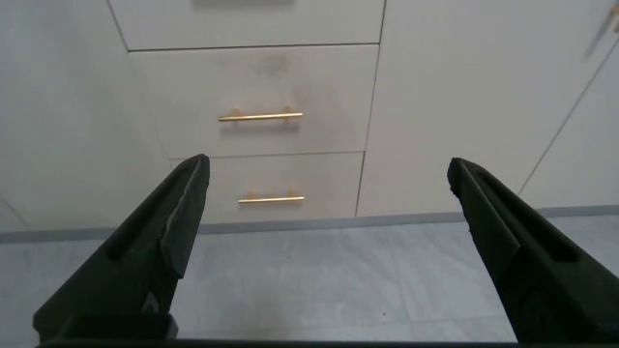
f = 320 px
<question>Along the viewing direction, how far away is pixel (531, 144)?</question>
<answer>671 mm</answer>
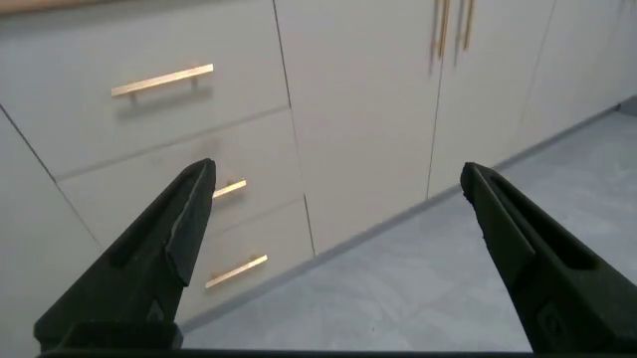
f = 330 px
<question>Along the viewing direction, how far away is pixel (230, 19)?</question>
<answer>497 mm</answer>
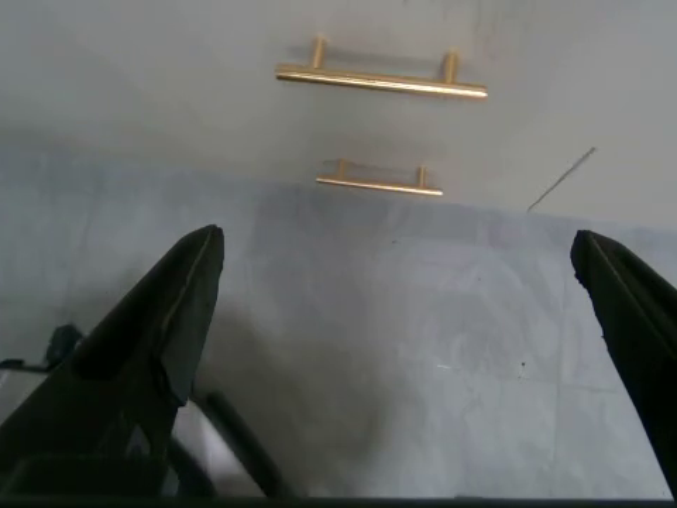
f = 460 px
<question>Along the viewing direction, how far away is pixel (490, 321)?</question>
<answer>709 mm</answer>
